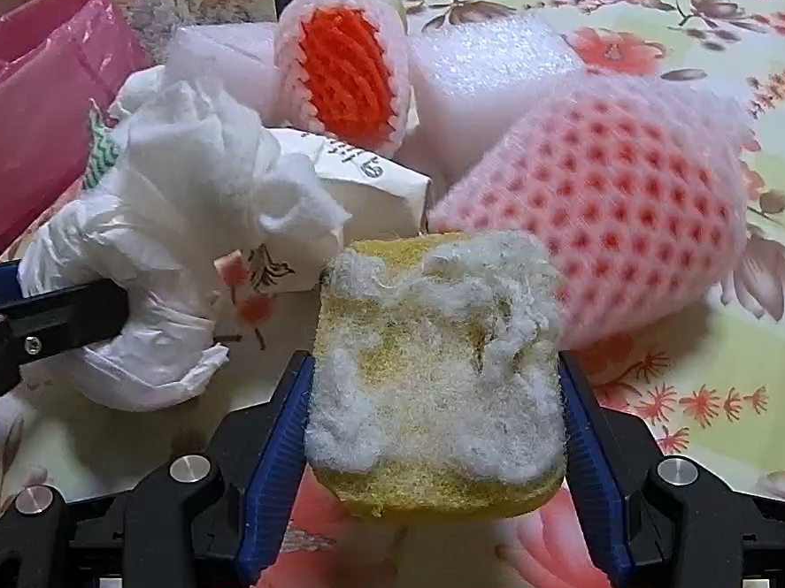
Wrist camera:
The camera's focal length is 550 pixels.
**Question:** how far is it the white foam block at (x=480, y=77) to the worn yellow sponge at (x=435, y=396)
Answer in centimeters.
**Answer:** 15.4 centimeters

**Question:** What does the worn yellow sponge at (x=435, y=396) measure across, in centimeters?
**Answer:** 5.0 centimeters

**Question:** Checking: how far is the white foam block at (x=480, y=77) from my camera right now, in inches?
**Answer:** 8.8 inches

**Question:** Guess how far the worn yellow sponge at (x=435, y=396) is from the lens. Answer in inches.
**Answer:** 4.2 inches

